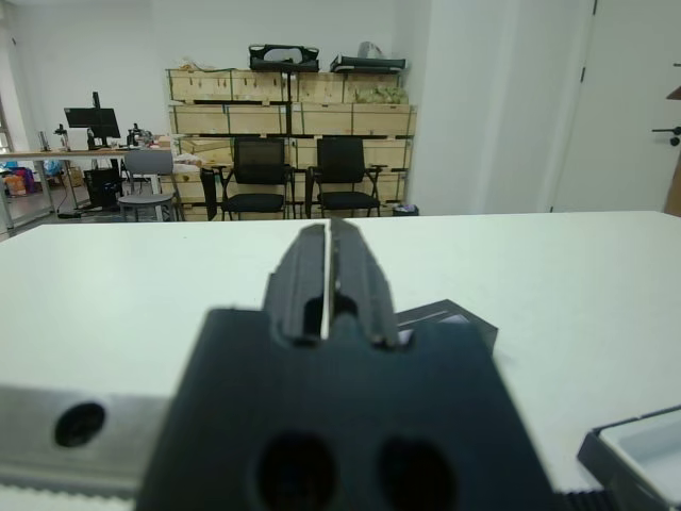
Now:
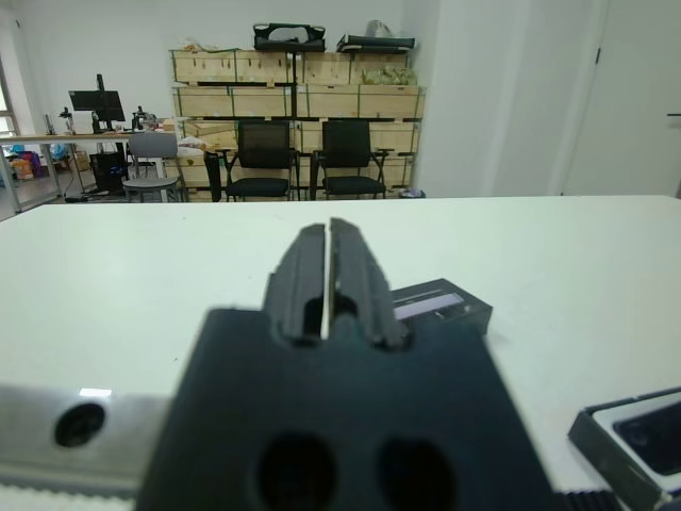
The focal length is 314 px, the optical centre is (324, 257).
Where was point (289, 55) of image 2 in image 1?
[284, 75]
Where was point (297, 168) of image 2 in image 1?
[292, 184]
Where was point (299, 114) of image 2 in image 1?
[294, 131]
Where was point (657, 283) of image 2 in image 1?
[651, 300]
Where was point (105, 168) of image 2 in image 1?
[99, 184]
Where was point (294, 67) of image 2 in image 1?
[288, 86]
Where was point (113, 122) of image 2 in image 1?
[108, 139]
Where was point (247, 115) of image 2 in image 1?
[242, 132]
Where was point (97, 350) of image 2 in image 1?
[105, 376]
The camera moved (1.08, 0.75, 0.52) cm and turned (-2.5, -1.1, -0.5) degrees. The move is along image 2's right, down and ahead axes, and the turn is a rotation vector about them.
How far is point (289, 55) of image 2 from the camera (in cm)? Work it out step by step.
In image 1: (284, 75)
Lens distortion: small
Corrected for the turn = (284, 75) rotated by (2.5, 1.1, 0.5) degrees = (291, 56)
Disparity in x = 291 - 289 = 2 px, too small to triangulate
Depth ≈ 259.6 cm
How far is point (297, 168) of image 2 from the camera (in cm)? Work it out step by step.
In image 1: (292, 184)
Lens distortion: small
Corrected for the turn = (292, 184) rotated by (2.5, 1.1, 0.5) degrees = (298, 169)
Disparity in x = 298 - 297 = 1 px, too small to triangulate
Depth ≈ 276.7 cm
